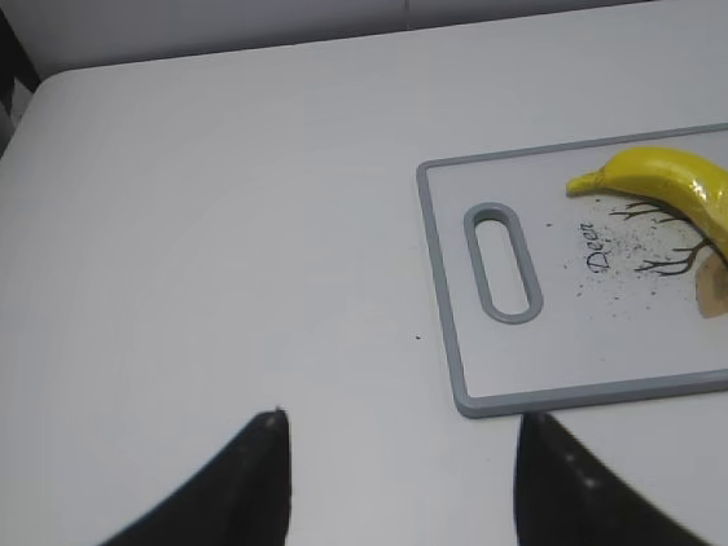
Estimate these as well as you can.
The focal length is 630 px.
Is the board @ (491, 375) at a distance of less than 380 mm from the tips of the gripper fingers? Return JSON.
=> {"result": true}
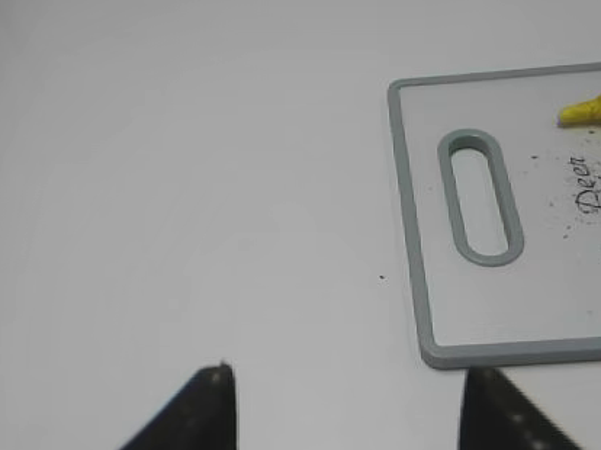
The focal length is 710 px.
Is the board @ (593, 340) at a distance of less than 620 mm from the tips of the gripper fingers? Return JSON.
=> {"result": true}
